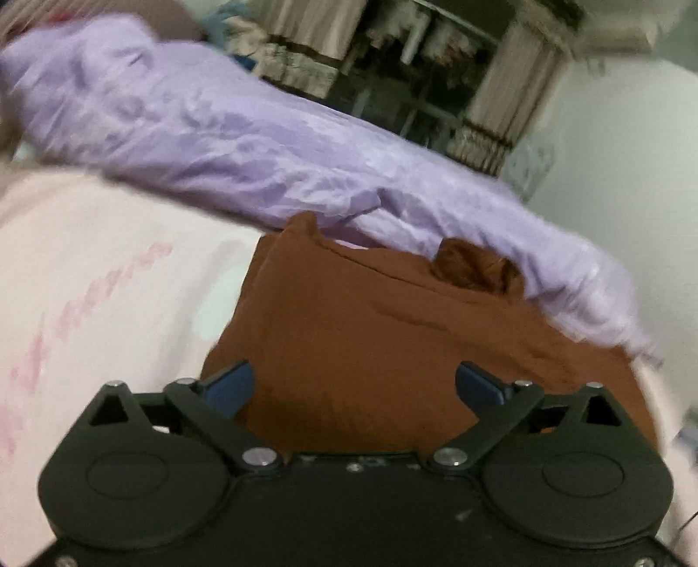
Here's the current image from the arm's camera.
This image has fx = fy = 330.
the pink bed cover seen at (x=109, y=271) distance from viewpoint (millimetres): 229
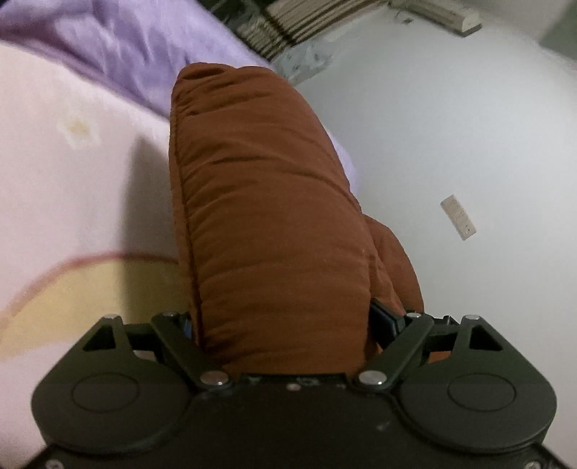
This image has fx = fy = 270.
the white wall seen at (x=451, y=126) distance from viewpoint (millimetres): 1362
